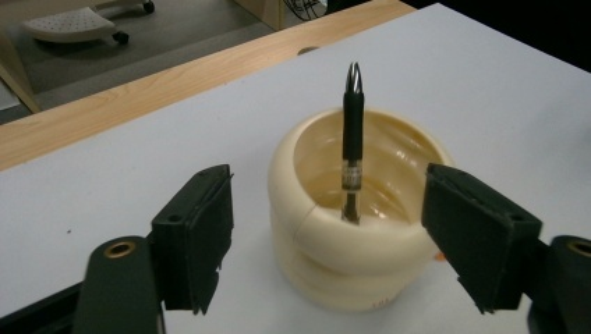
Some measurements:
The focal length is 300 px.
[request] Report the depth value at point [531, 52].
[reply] Point [531, 52] has a depth from the camera of 42.8 centimetres.
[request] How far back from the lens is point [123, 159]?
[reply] From the lens, point [123, 159] is about 27.4 centimetres away.
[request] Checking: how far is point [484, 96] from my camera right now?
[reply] Point [484, 96] has a depth from the camera of 35.9 centimetres.
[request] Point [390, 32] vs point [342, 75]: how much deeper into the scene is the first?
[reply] The camera's distance to point [390, 32] is greater than its distance to point [342, 75] by 7.5 centimetres.
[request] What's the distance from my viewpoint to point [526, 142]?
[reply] Looking through the camera, point [526, 142] is about 31.2 centimetres away.
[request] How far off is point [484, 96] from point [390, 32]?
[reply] The estimated distance from point [484, 96] to point [390, 32] is 16.7 centimetres.
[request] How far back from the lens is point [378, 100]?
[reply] The camera's distance to point [378, 100] comes out to 34.4 centimetres.
